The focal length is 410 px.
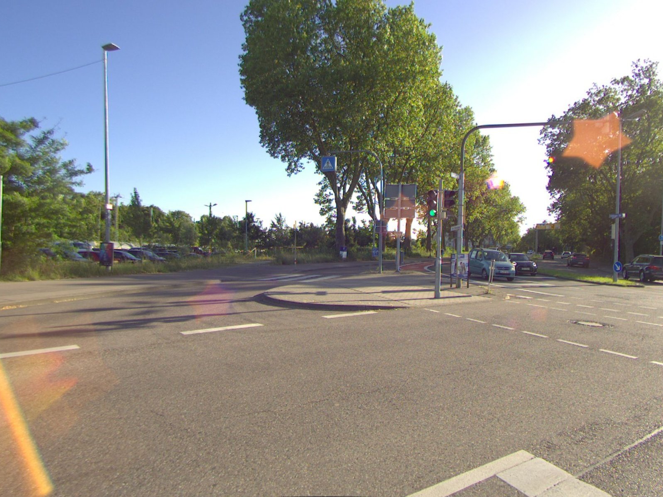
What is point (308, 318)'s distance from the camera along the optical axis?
830 centimetres

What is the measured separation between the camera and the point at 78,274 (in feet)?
48.6

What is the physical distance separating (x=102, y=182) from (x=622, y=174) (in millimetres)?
49474

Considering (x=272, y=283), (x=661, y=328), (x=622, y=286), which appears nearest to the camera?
(x=661, y=328)

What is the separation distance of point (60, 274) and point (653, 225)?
5322 cm

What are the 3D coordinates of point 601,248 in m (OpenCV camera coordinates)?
(42.90, -0.02, 65.08)

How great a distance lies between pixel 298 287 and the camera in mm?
12671

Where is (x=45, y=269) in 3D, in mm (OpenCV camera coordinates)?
(-10076, 731, 14309)

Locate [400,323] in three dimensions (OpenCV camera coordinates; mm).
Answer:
(1365, 1419, 8030)

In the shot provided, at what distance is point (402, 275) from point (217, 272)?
865 centimetres

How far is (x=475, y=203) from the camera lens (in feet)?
254

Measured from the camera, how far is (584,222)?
71005 millimetres

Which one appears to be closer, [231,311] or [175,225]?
[231,311]

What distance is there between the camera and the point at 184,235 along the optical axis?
1484 inches

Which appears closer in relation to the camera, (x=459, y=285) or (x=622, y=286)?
(x=459, y=285)

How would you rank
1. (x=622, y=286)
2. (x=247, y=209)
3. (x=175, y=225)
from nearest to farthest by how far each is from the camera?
(x=622, y=286) → (x=175, y=225) → (x=247, y=209)

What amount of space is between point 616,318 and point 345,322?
652 centimetres

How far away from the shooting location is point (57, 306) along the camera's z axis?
354 inches

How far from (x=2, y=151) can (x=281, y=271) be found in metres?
12.3

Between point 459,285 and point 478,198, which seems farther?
point 478,198

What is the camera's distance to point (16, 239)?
598 inches

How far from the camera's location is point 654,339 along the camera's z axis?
714 cm

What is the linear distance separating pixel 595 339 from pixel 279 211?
44884mm
